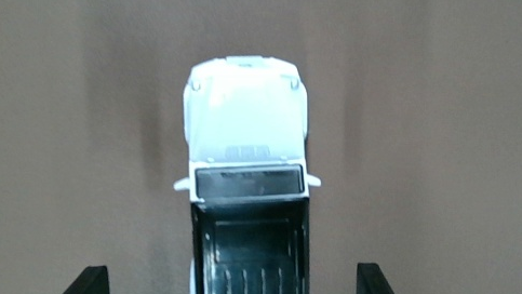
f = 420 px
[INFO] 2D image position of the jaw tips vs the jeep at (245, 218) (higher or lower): Lower
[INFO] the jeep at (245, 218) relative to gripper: Right by 5 mm, then up by 26 mm, then back by 11 mm
